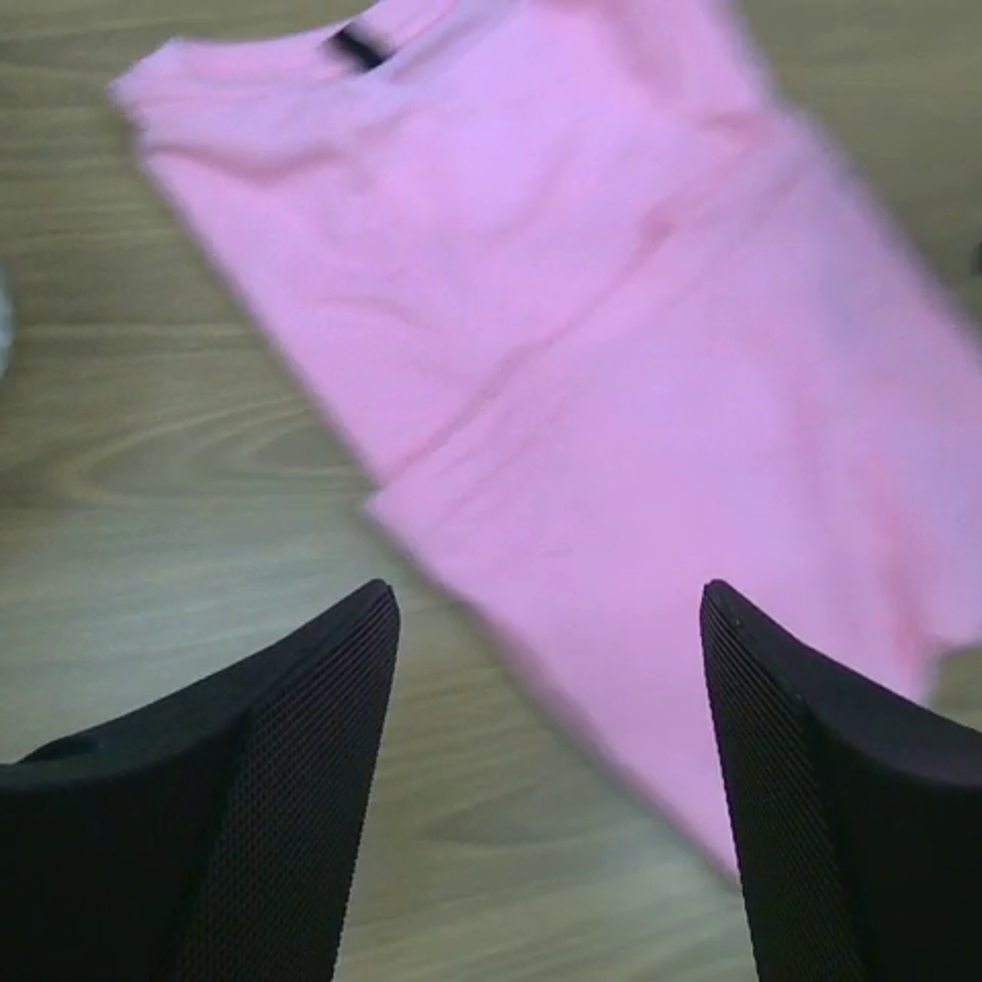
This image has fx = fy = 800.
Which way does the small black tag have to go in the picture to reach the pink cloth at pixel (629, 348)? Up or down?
down
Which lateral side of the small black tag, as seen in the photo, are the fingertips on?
right
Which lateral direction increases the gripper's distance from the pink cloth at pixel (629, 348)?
left
